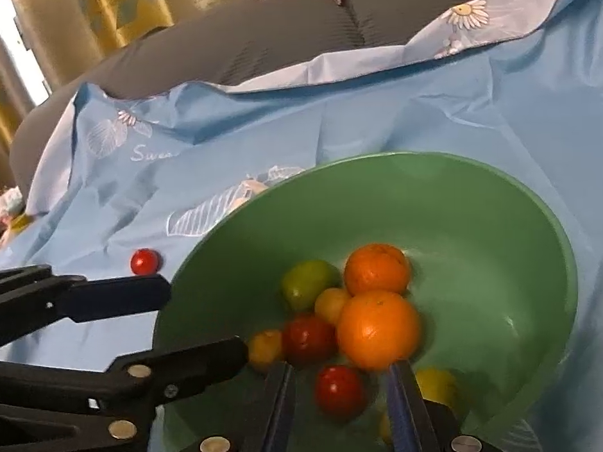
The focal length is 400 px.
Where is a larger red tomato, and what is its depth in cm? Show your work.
Location: (308, 338)
Edge pixels: (307, 314), (311, 363)
Span in the image = √((311 - 307)² + (363 - 314)²) = 49 px
Real span ≈ 3.0 cm
Distance = focal length · real span / span in the image = 400 · 3.0 / 49 = 24.5 cm
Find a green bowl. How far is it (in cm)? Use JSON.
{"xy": [493, 288], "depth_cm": 22.3}
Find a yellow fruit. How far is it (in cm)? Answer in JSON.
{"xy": [330, 306], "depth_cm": 23.7}
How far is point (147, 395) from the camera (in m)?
0.104
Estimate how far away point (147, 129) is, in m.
0.579
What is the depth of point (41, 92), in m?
0.856
